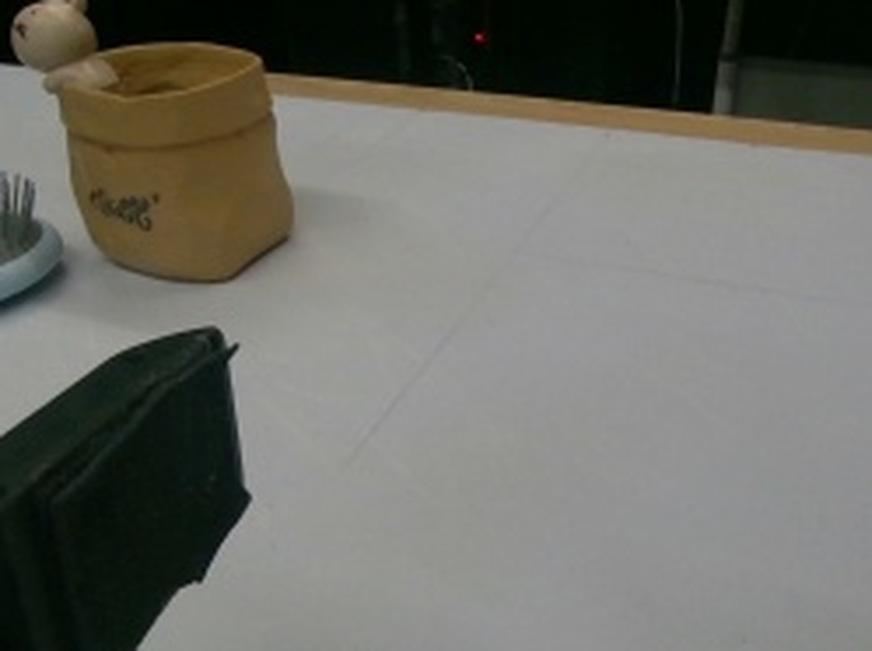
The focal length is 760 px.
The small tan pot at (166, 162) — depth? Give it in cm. Approximately 27.5 cm.
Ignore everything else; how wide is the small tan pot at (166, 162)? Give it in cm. Close to 7.7 cm.
